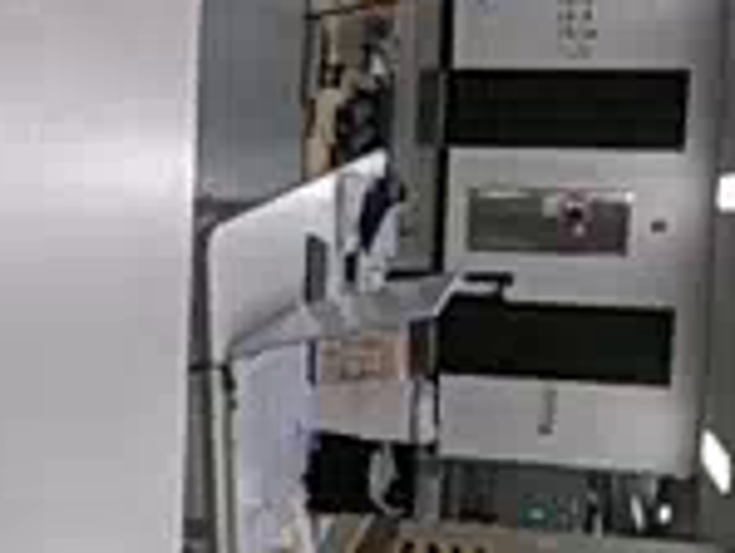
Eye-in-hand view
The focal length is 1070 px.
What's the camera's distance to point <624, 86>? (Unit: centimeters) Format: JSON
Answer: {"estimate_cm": 1021.3}
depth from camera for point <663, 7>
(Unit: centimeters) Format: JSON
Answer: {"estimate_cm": 1010.8}
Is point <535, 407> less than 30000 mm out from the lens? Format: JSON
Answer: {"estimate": true}
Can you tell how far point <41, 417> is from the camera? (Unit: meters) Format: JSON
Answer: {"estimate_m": 0.511}
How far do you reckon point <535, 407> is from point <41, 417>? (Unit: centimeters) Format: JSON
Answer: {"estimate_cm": 1002.2}
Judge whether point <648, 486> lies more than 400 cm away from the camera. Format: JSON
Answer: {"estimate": true}
